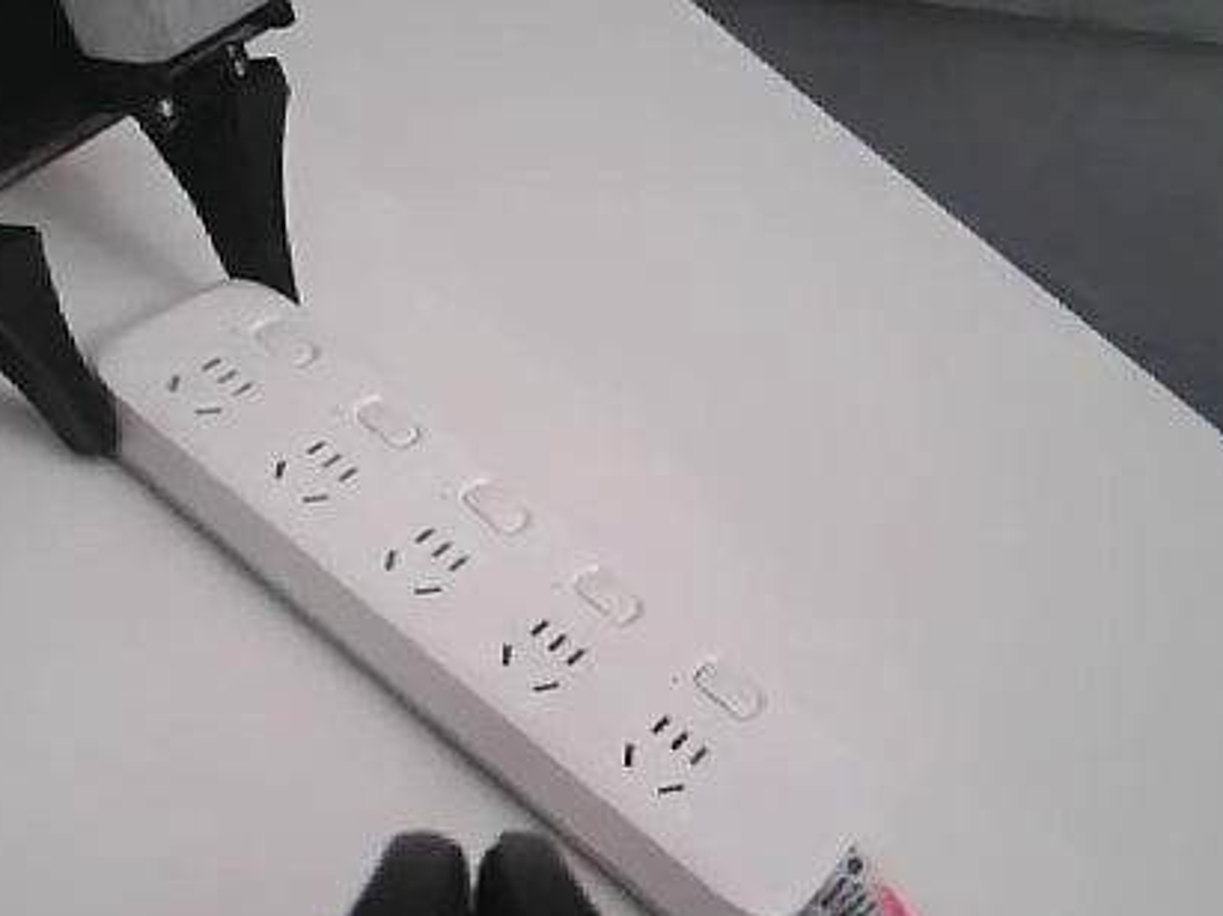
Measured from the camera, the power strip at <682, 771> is 15.0 in away.
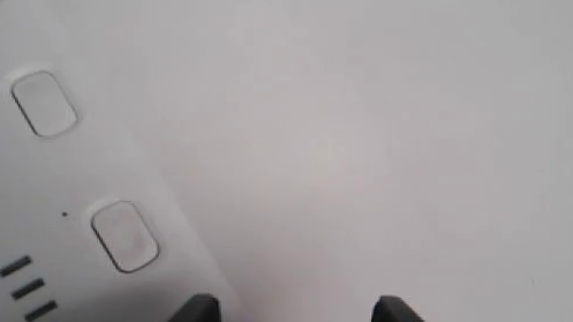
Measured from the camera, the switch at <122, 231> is 5.7 in away.
